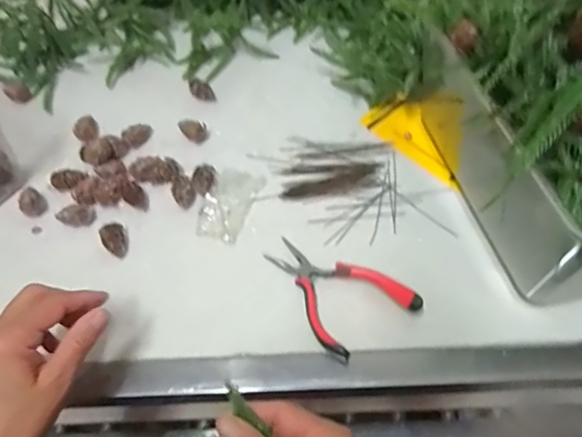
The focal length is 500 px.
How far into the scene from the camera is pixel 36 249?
0.512 metres

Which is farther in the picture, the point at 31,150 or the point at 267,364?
the point at 31,150

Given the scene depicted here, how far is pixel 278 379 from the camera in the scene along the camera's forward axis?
42.6 centimetres

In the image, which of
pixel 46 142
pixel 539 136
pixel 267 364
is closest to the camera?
pixel 539 136

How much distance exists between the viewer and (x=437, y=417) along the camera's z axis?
1.996 feet

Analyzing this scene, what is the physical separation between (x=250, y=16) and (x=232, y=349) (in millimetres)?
492

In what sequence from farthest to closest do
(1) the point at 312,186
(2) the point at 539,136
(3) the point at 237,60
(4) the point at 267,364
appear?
(3) the point at 237,60 > (1) the point at 312,186 > (4) the point at 267,364 > (2) the point at 539,136

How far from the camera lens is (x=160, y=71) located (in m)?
0.678

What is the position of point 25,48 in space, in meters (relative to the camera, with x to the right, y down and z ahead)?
(-0.355, -0.227, 0.670)

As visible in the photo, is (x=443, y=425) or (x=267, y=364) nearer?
(x=267, y=364)

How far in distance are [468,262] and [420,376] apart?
0.401 feet

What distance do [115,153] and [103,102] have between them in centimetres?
12.1

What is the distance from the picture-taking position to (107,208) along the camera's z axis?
53.6cm

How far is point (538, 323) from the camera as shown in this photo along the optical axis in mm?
433

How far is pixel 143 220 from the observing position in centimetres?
52.8

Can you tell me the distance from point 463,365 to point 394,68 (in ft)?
1.022

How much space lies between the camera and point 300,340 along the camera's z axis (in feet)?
1.434

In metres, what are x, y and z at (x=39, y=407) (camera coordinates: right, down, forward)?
(-0.167, 0.126, 0.333)

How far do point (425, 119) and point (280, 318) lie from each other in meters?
0.295

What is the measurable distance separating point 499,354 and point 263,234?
241 millimetres

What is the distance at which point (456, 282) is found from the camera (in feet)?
1.529

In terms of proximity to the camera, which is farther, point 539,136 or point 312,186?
point 312,186

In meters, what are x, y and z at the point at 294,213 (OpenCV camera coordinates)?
(0.004, -0.005, 0.521)
